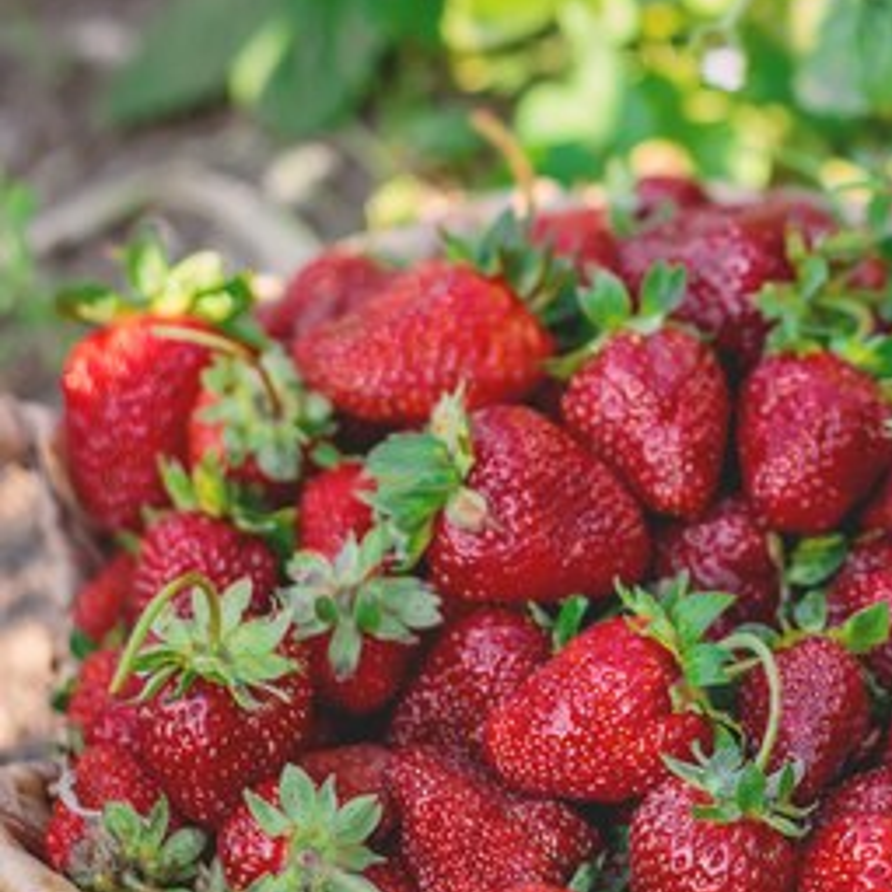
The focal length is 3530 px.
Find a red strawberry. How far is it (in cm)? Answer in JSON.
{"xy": [425, 348], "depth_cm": 64.4}
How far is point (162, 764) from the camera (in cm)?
60.7
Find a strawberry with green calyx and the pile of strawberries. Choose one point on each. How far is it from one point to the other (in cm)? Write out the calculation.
Strawberry with green calyx: pixel (141, 376), depth ≈ 66.7 cm
Pile of strawberries: pixel (680, 641), depth ≈ 59.7 cm
Gap in the image plane ≈ 11.2 cm
Depth gap = 66.7 - 59.7 = 7.0 cm
Distance = sqrt(gap in the image plane^2 + depth gap^2) = sqrt(11.2^2 + 7.0^2) = 13.2 cm
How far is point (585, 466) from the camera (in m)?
0.64
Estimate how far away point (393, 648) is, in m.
0.63
